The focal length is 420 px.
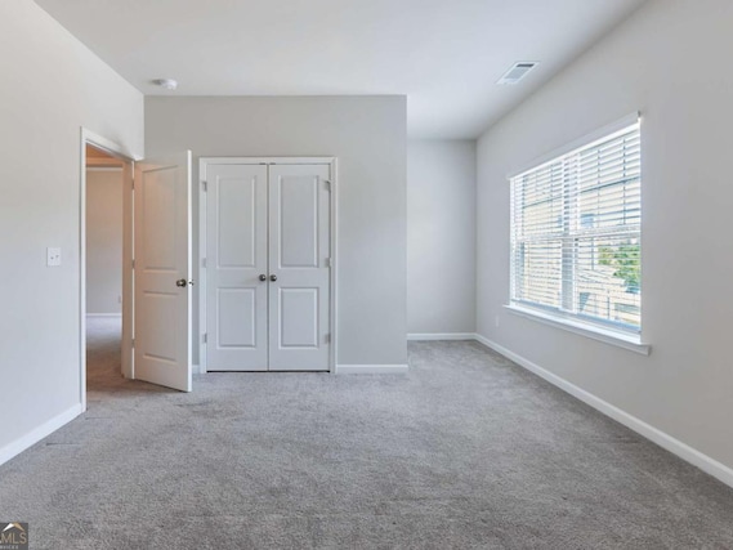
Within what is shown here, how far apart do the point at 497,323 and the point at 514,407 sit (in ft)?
6.53

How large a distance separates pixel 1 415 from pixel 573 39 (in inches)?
172

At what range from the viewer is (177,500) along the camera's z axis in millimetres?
1906

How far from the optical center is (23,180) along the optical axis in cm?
245

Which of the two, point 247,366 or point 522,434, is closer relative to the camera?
point 522,434

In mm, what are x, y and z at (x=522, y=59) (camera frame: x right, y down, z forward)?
(1238, -1712, 3345)

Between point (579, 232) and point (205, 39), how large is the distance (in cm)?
325

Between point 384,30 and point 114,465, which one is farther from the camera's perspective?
point 384,30

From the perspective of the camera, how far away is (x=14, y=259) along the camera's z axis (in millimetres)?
2382

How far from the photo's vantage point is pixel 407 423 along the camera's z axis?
2858mm

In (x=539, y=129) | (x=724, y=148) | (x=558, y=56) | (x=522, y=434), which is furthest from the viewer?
(x=539, y=129)

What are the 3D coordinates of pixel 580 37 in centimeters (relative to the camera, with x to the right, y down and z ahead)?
(153, -170, 302)

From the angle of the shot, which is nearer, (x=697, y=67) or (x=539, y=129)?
(x=697, y=67)

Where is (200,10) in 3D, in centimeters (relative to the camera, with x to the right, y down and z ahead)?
(-106, -169, 264)

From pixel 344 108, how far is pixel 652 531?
12.5ft

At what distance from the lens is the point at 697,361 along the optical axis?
89.8 inches

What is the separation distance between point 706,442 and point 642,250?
1136 mm

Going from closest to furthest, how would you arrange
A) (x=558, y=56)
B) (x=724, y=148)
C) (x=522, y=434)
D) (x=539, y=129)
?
(x=724, y=148) → (x=522, y=434) → (x=558, y=56) → (x=539, y=129)

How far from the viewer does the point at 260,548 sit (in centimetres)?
160

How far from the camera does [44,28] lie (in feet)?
8.62

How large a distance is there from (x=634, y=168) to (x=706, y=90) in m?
0.63

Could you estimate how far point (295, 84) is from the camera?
3774 mm

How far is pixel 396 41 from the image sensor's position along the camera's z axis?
3.05 m
